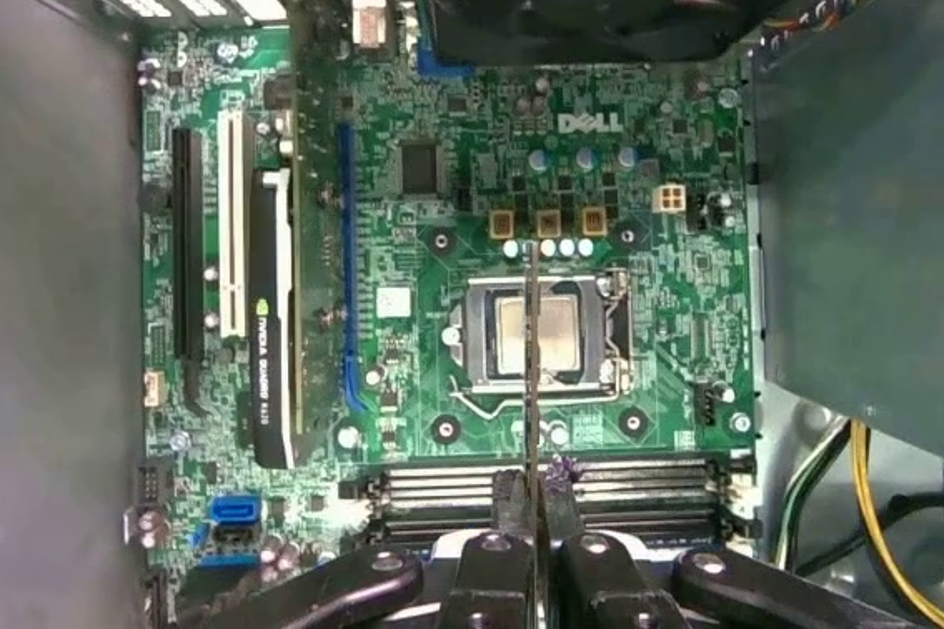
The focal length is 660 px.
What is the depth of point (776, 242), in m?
0.264
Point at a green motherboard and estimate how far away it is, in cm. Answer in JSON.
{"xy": [335, 338], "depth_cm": 23.4}
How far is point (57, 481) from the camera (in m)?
0.212
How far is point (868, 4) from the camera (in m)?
0.196
